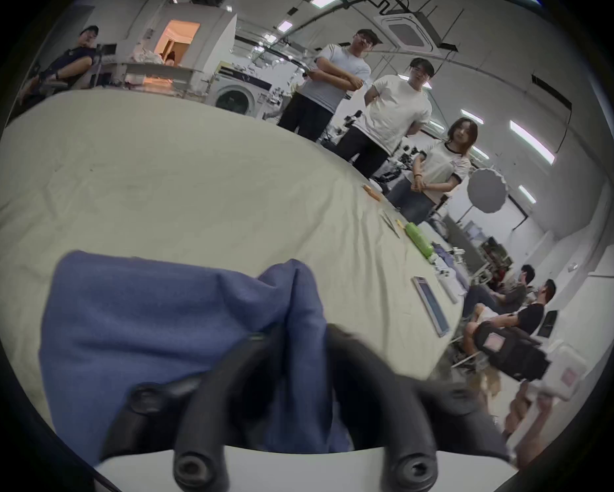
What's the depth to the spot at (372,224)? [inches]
19.2 in.
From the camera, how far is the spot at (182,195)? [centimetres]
20.0 cm.
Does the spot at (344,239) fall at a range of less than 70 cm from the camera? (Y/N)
Y.
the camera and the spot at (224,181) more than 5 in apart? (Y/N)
Y.
